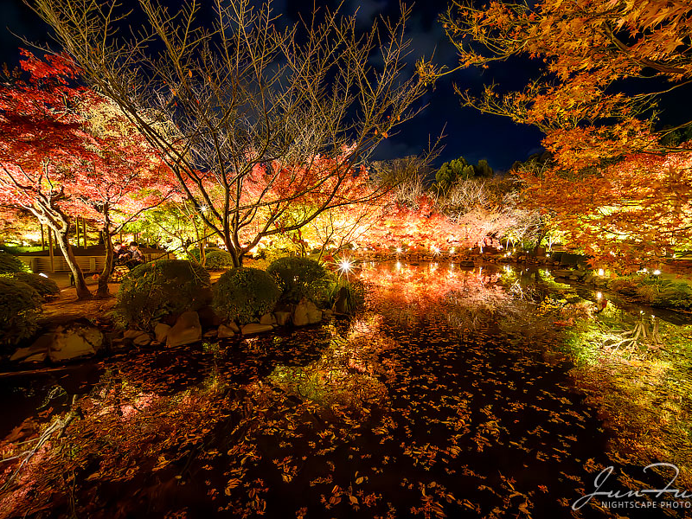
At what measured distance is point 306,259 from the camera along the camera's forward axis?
8924 mm

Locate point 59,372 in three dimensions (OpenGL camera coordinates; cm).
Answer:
(-520, -206, -536)

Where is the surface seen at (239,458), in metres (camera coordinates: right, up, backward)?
(-1.22, -2.29, -3.28)

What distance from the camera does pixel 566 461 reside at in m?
3.05

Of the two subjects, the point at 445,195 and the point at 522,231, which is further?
the point at 445,195

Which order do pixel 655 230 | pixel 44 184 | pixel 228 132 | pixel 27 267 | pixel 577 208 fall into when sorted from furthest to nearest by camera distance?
pixel 27 267 > pixel 44 184 > pixel 228 132 > pixel 577 208 > pixel 655 230

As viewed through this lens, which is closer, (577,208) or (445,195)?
(577,208)

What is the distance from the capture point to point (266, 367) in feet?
18.2

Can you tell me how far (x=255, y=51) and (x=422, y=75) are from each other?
3485 mm

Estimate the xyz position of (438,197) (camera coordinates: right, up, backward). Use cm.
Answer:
(1081, 717, -3194)

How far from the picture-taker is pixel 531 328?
7722 mm

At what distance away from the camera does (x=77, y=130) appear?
24.4 feet

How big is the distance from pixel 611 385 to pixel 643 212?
304 cm

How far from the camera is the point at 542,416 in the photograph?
12.7 ft

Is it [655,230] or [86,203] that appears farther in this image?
[86,203]

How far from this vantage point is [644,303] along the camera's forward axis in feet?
33.3

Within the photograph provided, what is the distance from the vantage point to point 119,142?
9.43m

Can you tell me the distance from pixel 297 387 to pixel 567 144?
310 inches

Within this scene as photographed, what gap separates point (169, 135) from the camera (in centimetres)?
752

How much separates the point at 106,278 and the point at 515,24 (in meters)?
12.7

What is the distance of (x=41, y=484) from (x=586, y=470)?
5.65 metres

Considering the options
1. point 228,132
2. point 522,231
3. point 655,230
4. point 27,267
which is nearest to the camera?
point 655,230

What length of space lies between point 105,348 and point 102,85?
5102 millimetres
